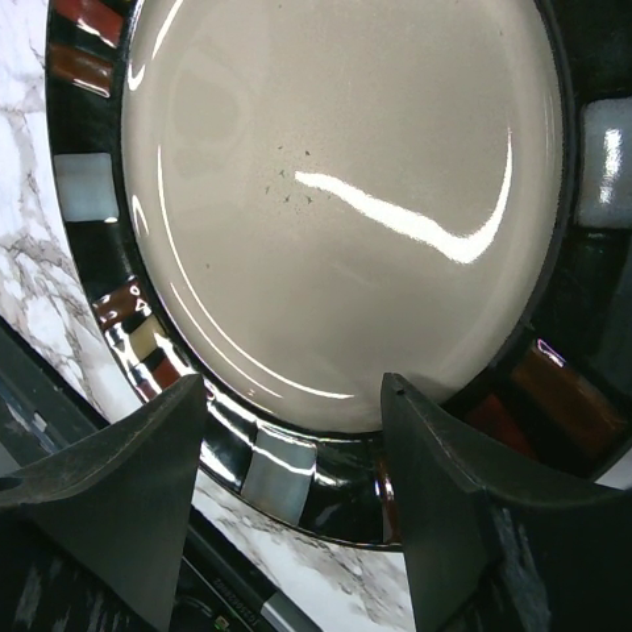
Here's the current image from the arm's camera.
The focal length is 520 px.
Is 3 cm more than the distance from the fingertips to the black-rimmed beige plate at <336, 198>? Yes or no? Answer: No
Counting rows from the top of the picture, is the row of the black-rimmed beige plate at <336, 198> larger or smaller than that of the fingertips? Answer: Smaller
